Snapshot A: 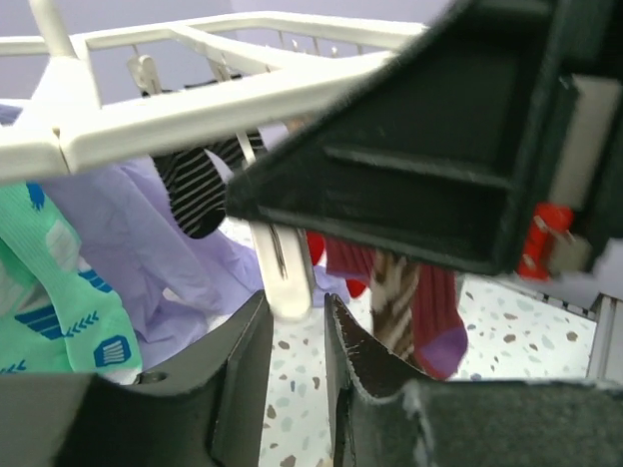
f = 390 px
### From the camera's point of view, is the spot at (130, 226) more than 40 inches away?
no

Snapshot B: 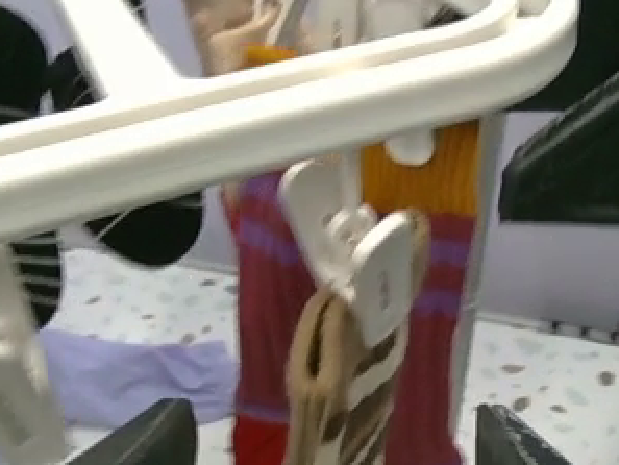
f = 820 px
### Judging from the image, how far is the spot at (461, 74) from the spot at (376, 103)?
0.7 inches

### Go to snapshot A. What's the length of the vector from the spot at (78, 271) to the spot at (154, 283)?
5.3 inches

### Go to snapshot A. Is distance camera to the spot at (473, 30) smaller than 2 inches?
no

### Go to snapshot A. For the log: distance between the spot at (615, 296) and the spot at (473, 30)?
27.6 inches

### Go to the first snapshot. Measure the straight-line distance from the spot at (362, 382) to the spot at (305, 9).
28.0 inches

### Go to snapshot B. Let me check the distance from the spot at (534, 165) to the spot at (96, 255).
29.5 inches

